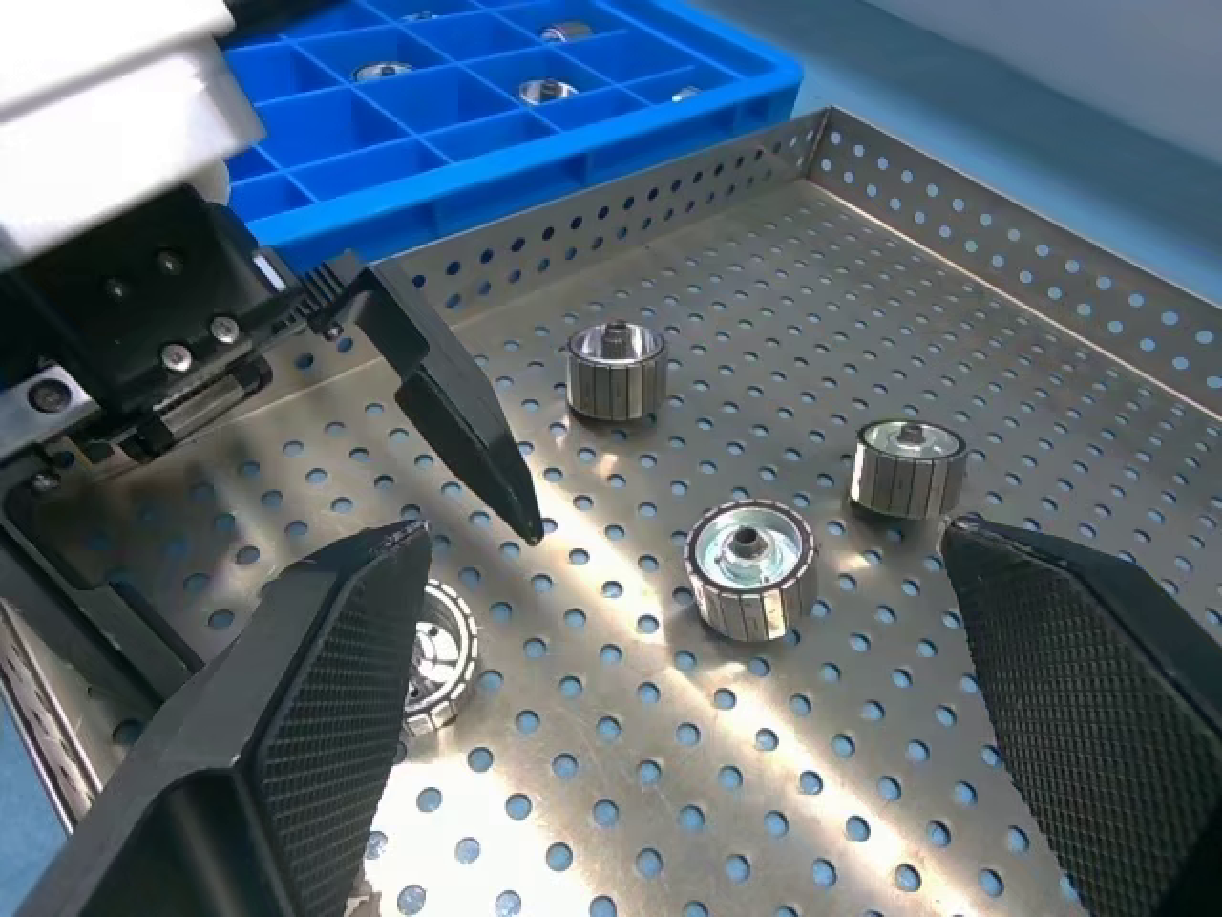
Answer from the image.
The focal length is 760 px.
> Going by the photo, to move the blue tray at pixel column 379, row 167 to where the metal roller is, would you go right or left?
Right.
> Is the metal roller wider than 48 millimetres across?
No.
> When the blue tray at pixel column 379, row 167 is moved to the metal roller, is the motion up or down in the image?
Down.
